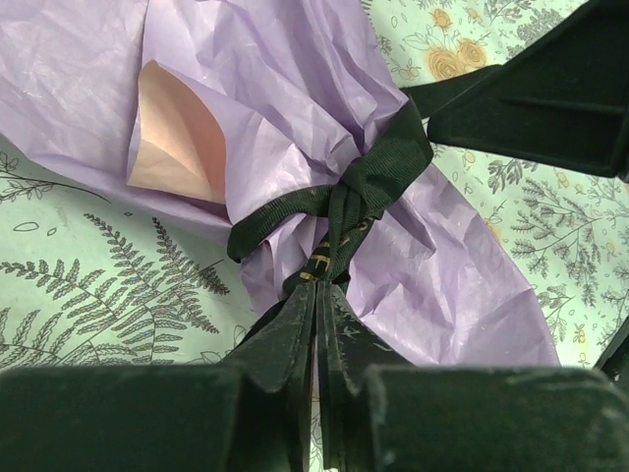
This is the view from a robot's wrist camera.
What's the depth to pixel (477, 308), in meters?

Approximately 0.213 meters

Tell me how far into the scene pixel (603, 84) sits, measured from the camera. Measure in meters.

Approximately 0.155 meters

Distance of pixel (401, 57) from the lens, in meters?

Approximately 0.312 meters

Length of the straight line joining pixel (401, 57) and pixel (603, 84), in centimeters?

Approximately 17.9 centimeters

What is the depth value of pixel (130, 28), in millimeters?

Approximately 187 millimeters

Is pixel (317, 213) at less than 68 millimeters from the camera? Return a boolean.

False

